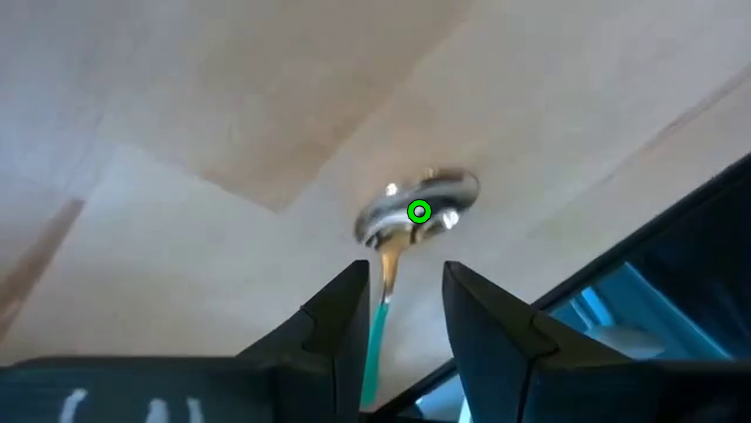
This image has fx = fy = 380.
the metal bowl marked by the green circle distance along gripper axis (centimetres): 5
